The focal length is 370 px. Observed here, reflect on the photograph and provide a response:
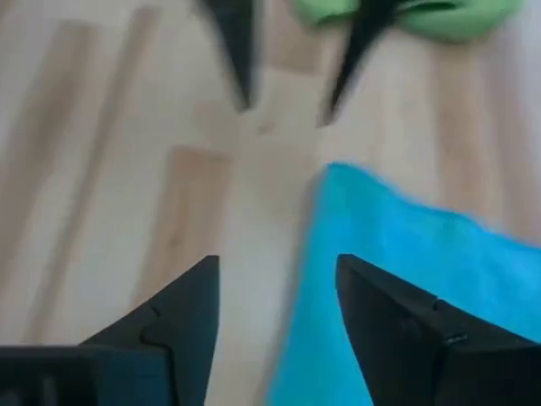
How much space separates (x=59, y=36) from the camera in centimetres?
22.0

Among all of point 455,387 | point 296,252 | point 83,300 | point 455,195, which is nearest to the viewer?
point 455,387

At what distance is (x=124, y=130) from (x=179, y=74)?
0.176 ft

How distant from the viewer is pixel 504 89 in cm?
30.7

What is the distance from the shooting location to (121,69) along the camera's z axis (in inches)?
8.78

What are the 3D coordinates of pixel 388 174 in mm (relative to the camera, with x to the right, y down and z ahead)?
(77, -19, 246)

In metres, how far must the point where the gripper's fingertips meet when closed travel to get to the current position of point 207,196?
0.108

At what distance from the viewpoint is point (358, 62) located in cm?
16.6

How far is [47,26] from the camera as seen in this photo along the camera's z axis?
22.1 centimetres

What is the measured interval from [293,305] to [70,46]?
8.15 inches

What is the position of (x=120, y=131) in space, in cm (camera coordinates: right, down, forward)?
(-8.9, -4.2, 20.9)

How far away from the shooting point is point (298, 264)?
0.208 m

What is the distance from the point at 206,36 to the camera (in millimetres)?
249

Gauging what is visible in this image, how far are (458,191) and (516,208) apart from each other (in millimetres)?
46

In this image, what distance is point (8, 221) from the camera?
6.92 inches

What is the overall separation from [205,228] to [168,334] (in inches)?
5.66

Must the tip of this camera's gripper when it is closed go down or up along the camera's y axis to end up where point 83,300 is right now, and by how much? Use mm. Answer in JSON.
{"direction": "down", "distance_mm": 29}

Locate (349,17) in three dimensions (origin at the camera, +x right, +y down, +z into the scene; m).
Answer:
(0.062, -0.145, 0.290)

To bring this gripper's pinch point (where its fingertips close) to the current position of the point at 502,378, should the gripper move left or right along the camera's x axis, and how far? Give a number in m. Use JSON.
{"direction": "right", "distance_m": 0.028}

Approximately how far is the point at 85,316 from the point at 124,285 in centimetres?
2.3

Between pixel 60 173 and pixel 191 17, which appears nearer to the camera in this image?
pixel 60 173

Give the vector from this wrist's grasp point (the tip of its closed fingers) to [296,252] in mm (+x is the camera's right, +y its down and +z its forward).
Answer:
(13, 9, 101)

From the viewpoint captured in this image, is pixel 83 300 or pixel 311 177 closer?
pixel 83 300

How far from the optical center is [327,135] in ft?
0.803

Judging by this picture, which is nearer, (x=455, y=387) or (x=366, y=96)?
(x=455, y=387)

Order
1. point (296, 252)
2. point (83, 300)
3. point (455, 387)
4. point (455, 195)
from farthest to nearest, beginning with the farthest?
point (455, 195) → point (296, 252) → point (83, 300) → point (455, 387)

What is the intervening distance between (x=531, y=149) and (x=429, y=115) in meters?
0.085
